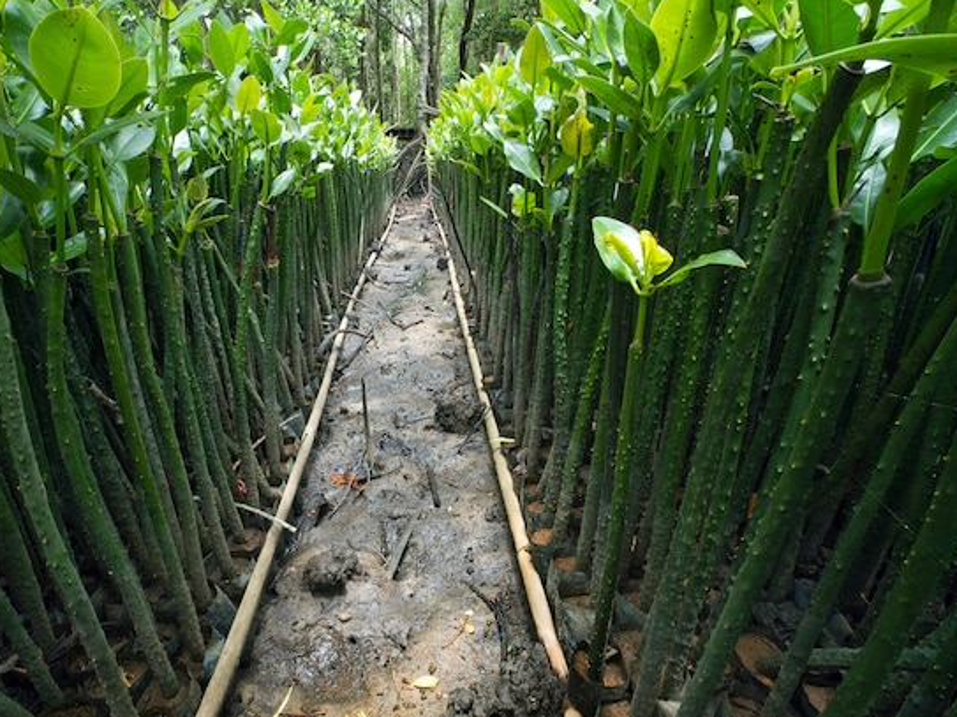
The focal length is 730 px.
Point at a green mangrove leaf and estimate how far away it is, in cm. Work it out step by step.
Position in the image: (76, 59)
Edge pixels: (48, 14), (104, 104)
Apparent span = √((104 − 48)² + (104 − 14)²) = 106 px
Physical span ≈ 11.0 cm
Depth = focal length × physical span ÷ apparent span = 730 × 11.0 ÷ 106 = 75.8 cm
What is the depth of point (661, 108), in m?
0.992
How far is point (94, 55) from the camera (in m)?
0.762
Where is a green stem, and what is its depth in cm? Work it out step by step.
Position in the image: (619, 490)
Edge pixels: (594, 680), (644, 296)
Apparent span = √((644 − 594)² + (680 − 296)²) = 387 px
Physical span ≈ 51.5 cm
Depth = focal length × physical span ÷ apparent span = 730 × 51.5 ÷ 387 = 97.1 cm
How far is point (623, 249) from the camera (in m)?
0.853
